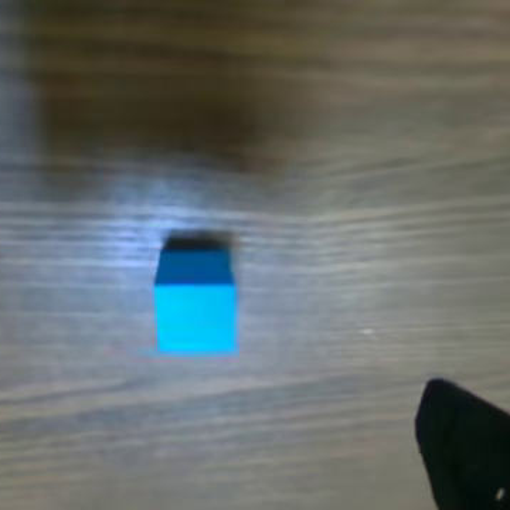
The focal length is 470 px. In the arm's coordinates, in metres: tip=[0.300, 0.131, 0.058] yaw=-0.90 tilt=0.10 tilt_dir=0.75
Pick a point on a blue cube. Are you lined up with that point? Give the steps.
Blue cube: pixel (196, 309)
Going straight down, the gripper lands at: (196, 294)
Offset right in the image ≈ 0.001 m
Offset up in the image ≈ -0.006 m
Image right, in the arm's axes = (cos(yaw), sin(yaw)) = (cos(-0.90), sin(-0.90)) = (0.622, -0.783)
Image up, in the arm's axes = (-sin(yaw), cos(yaw)) = (0.783, 0.622)
Move = offset right × image right + offset up × image up = 0.001 × (0.622, -0.783) + (-0.006) × (0.783, 0.622) = (-0.004, -0.005) m
Target = tip + move = (0.300, 0.131) + (-0.004, -0.005) = (0.296, 0.126) m
Length of the move = √((-0.004)² + (-0.005)²) = 0.006 m
Lined up (within 0.02 m)? 0.006 < 0.02, so yes
